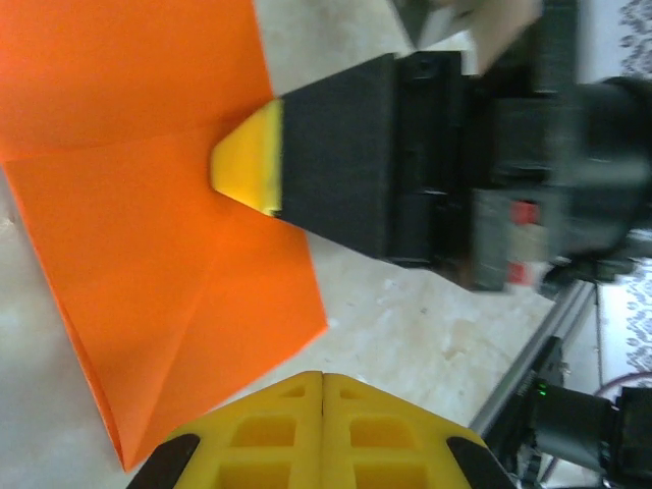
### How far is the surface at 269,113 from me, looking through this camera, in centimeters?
roughly 11.7 centimeters

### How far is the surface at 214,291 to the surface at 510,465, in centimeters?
roughly 32.7 centimeters

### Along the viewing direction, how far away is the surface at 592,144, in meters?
roughly 0.108 meters

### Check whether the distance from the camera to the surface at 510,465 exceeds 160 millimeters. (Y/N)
Y

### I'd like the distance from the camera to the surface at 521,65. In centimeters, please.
roughly 9.4 centimeters

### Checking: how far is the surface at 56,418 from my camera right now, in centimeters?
roughly 11.4 centimeters

